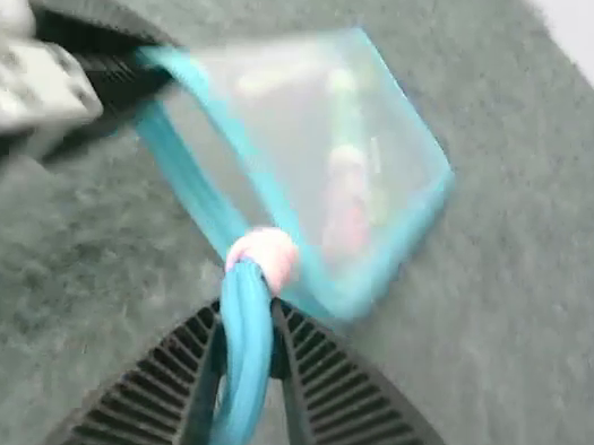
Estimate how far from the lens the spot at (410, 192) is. 31.8 cm.
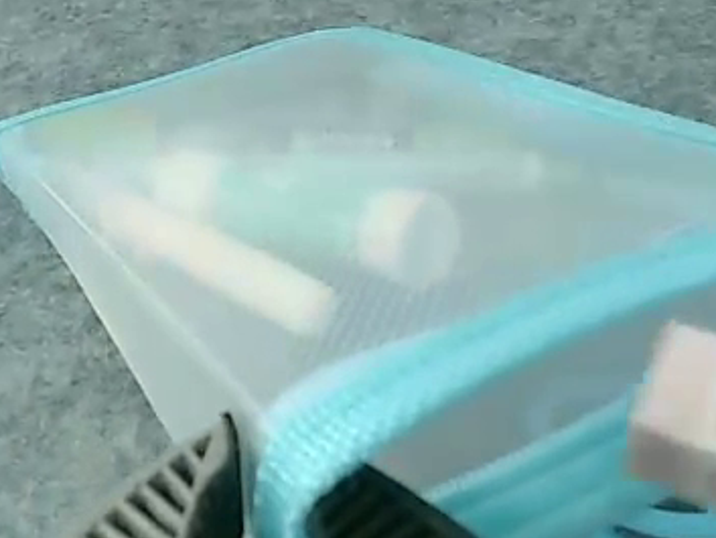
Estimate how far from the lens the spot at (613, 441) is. 13.2 cm.
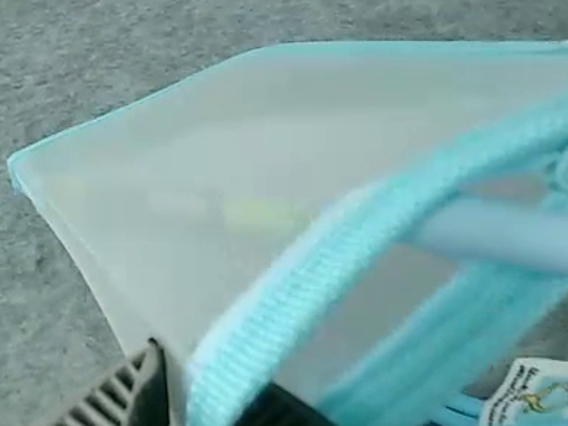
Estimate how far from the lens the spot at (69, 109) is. 32.0 cm.
